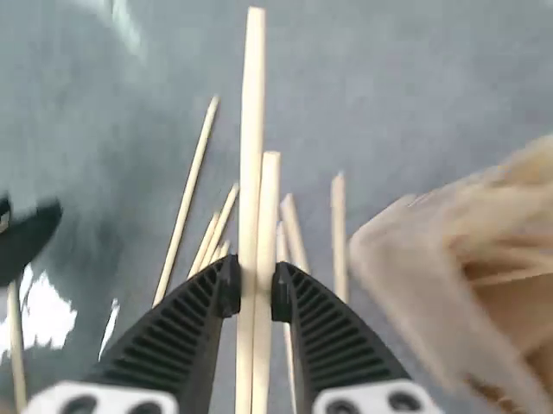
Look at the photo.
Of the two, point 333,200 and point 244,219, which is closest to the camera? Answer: Point 244,219.
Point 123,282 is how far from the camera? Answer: 29.7 centimetres.
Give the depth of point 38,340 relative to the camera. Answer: 28.8 centimetres.
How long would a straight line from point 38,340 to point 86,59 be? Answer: 22.2 centimetres.
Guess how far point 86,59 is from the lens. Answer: 31.7 centimetres.
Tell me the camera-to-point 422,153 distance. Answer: 32.3 centimetres.
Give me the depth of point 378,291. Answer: 28.5 centimetres.
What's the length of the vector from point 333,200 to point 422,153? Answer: 8.4 centimetres.
